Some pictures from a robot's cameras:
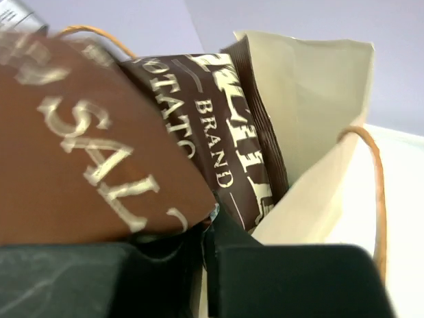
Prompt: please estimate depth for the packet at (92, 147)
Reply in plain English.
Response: The depth at the packet at (92, 147) is 77 millimetres.

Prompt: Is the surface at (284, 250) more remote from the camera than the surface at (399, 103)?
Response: No

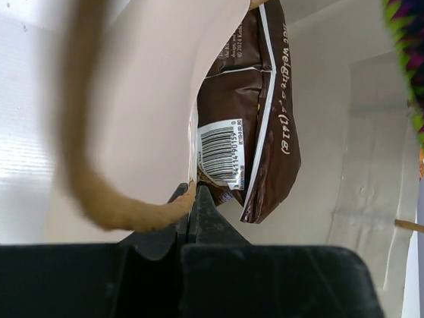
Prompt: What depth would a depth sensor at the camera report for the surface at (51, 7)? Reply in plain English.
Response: The camera sees the surface at (51, 7) at a depth of 336 millimetres.

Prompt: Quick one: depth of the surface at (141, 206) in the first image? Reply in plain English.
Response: Along the camera's viewing axis, the surface at (141, 206) in the first image is 76 millimetres out.

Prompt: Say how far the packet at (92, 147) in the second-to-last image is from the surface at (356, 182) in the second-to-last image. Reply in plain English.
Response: The straight-line distance between the packet at (92, 147) in the second-to-last image and the surface at (356, 182) in the second-to-last image is 445 millimetres.

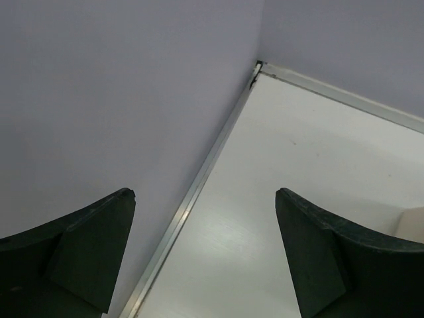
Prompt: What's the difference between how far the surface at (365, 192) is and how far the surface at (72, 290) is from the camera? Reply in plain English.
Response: From the viewpoint, the surface at (365, 192) is farther than the surface at (72, 290) by approximately 412 millimetres.

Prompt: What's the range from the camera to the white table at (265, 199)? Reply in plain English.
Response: The white table at (265, 199) is at a depth of 500 millimetres.

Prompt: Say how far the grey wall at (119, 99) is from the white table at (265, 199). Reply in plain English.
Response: The estimated distance from the white table at (265, 199) to the grey wall at (119, 99) is 346 millimetres.

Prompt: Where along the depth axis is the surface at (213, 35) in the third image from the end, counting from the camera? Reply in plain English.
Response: Relative to the camera, the surface at (213, 35) in the third image from the end sits at a depth of 567 millimetres.

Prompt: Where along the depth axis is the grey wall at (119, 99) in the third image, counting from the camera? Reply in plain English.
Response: In camera coordinates, the grey wall at (119, 99) in the third image has a depth of 237 millimetres.

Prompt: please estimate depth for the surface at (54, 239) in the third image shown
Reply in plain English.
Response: The picture puts the surface at (54, 239) in the third image shown at a depth of 77 millimetres.

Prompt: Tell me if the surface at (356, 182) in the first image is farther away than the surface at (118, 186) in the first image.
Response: Yes

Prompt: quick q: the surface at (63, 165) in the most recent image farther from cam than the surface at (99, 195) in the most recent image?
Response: No

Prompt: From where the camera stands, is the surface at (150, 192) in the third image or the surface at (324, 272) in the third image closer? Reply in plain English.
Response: Of the surface at (150, 192) in the third image and the surface at (324, 272) in the third image, the one in front from the camera's view is the surface at (324, 272) in the third image.

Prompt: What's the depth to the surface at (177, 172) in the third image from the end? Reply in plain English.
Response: The z-distance from the camera to the surface at (177, 172) in the third image from the end is 88 millimetres.

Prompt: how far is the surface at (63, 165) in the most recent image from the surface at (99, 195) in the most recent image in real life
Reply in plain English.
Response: The surface at (99, 195) in the most recent image and the surface at (63, 165) in the most recent image are 72 millimetres apart.

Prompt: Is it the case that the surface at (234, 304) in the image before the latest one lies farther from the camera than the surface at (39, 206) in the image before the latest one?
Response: No

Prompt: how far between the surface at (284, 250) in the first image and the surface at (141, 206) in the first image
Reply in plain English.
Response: The distance of the surface at (284, 250) in the first image from the surface at (141, 206) in the first image is about 51 millimetres.

